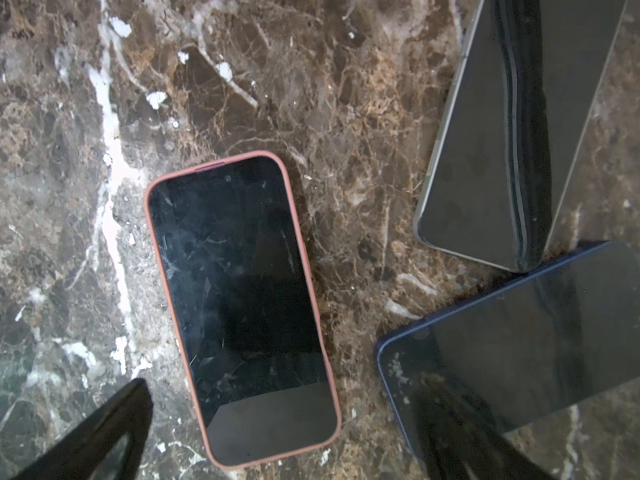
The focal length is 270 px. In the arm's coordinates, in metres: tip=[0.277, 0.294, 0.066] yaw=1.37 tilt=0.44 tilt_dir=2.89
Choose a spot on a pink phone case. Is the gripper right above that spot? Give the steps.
Pink phone case: pixel (308, 292)
Where the gripper would land: (276, 337)
Offset right in the picture ≈ 0.017 m
Offset up in the picture ≈ 0.023 m
Picture right, in the arm's axes = (cos(yaw), sin(yaw)) = (cos(1.37), sin(1.37)) = (0.199, 0.980)
Picture up, in the arm's axes = (-sin(yaw), cos(yaw)) = (-0.980, 0.199)
Move = offset right * picture right + offset up * picture up = 0.017 * (0.199, 0.980) + 0.023 * (-0.980, 0.199) = (-0.019, 0.021) m
Goal = tip + move = (0.277, 0.294) + (-0.019, 0.021) = (0.258, 0.315) m
Distance to move = sqrt((-0.019)^2 + 0.021^2) = 0.028 m
Lined up (within 0.02 m)? 0.028 >= 0.02, so no
